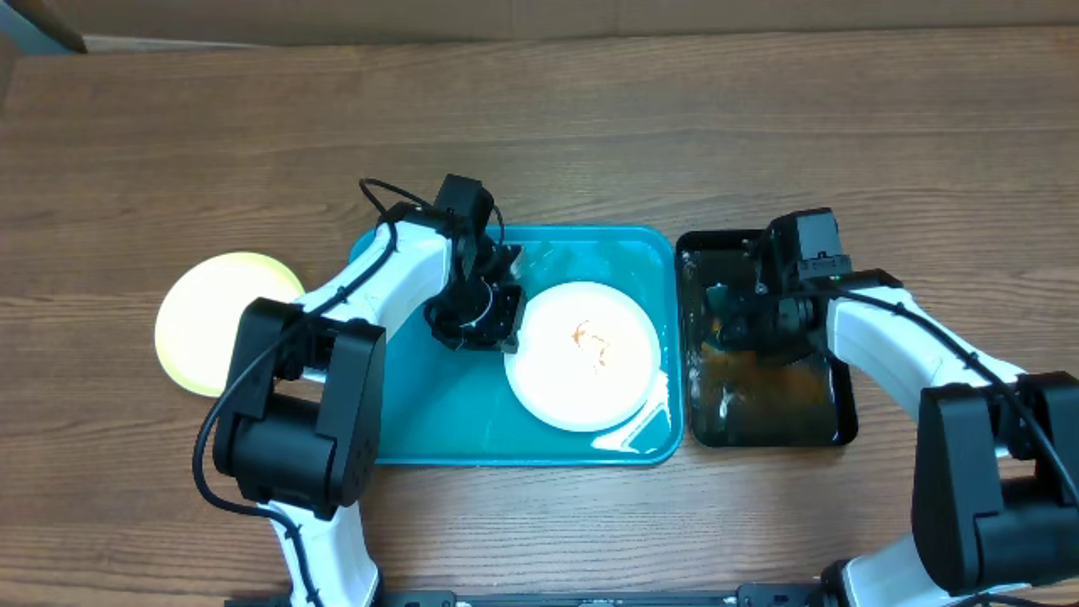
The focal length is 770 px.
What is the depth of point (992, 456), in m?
0.449
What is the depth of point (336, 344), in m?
0.491
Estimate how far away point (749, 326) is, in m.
0.829
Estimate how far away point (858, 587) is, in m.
0.652
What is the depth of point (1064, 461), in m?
0.449
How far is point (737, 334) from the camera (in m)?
0.825
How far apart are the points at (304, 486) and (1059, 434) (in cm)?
46.2
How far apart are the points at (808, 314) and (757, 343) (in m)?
0.164
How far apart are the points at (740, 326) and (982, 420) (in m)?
0.381
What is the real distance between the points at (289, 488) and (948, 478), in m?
0.408
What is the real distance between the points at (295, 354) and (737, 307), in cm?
48.5
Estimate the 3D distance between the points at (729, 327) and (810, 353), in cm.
9.8
